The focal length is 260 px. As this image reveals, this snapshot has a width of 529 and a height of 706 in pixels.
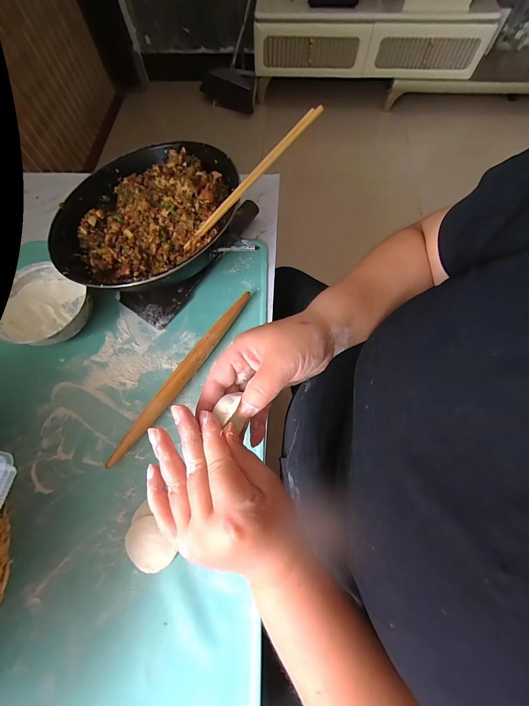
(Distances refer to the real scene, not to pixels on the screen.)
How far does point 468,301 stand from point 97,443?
0.462 m

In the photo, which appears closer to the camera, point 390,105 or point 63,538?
point 63,538

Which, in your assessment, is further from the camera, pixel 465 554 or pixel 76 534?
pixel 76 534

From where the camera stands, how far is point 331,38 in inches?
52.87

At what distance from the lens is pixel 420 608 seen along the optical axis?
0.138 metres

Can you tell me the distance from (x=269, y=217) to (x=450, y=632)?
0.593 meters

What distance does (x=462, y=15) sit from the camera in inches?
47.86

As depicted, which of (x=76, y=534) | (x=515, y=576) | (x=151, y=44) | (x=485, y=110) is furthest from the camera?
(x=151, y=44)

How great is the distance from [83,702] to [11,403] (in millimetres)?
389

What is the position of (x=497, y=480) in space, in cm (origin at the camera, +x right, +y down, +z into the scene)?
(12.0, 6.5, 13.6)

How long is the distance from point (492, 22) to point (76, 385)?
86.96 inches

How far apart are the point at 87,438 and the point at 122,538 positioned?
14.4 centimetres

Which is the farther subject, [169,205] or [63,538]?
[169,205]

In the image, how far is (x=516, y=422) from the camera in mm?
138

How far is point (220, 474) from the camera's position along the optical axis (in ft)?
0.550

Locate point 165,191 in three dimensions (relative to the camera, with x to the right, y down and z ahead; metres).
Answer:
(-0.164, -0.267, 0.438)

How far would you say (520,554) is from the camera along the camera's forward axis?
11.9 cm

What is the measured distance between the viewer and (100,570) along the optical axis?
0.330 meters

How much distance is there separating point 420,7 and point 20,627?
2.302m

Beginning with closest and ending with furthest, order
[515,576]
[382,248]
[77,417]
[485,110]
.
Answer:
[515,576] < [382,248] < [77,417] < [485,110]

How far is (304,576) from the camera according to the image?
18.5 centimetres

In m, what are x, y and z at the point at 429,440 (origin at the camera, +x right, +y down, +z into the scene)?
(0.101, 0.053, 0.161)

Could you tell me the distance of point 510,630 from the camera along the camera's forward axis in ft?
0.368
